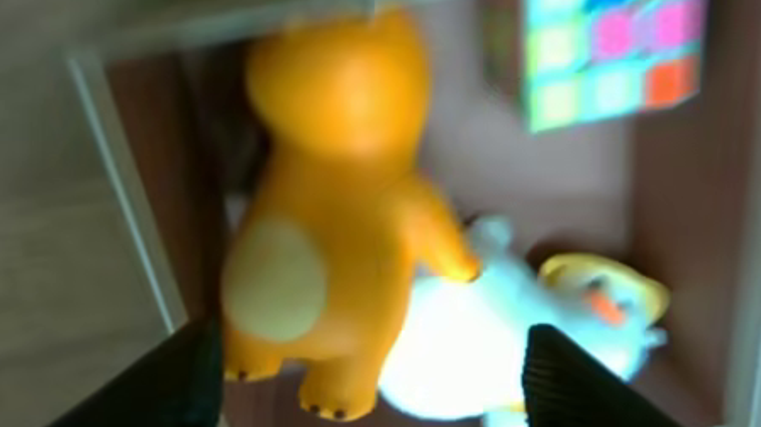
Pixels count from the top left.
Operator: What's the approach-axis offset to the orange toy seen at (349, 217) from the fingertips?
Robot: About 74 mm.
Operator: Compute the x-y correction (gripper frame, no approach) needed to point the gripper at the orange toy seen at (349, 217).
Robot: 8 mm to the left; 22 mm down.
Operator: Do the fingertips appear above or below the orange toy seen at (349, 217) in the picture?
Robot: Below.
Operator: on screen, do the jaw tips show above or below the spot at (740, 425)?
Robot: Above.
